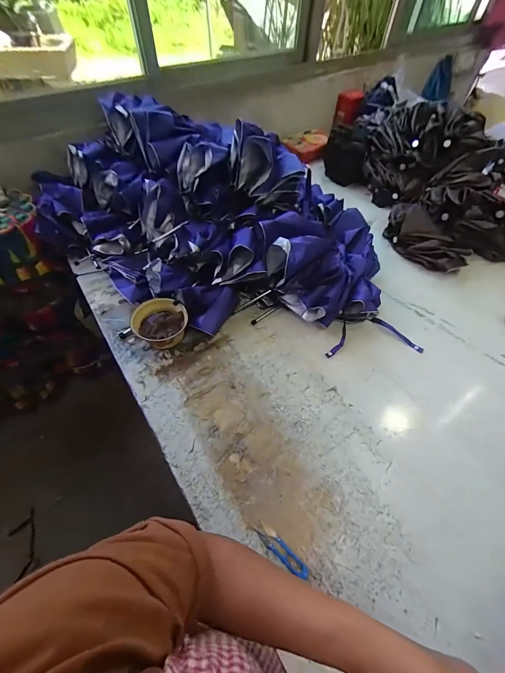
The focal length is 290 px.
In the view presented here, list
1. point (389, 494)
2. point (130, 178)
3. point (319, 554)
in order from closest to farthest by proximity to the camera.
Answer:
point (319, 554), point (389, 494), point (130, 178)

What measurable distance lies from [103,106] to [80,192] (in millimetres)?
297

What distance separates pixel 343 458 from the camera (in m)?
0.627

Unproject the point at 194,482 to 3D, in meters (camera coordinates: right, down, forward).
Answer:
(-0.118, 0.298, 0.594)

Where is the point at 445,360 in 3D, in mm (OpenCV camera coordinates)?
(523, 66, 789)

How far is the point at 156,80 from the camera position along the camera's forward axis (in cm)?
102.0

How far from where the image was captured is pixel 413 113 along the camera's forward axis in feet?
3.863

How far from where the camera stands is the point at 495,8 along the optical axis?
1.729 meters

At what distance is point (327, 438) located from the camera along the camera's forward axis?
651mm

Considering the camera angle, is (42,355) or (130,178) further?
(42,355)

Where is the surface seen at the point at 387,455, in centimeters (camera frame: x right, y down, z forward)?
(29.4, 25.8, 63.4)

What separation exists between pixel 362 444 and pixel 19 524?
1472 mm

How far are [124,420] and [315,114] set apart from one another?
1.924 meters

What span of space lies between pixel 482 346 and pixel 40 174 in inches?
55.20

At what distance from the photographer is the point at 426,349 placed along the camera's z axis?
2.611 feet

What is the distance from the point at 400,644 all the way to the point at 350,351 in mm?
586

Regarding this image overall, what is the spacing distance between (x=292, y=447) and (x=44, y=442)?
1465 mm

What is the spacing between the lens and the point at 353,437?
0.653m

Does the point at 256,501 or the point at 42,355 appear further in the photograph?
the point at 42,355

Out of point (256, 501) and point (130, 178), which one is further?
point (130, 178)

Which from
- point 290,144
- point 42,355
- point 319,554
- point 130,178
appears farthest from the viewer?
point 290,144

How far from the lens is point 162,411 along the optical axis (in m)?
0.684

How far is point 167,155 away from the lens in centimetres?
82.8
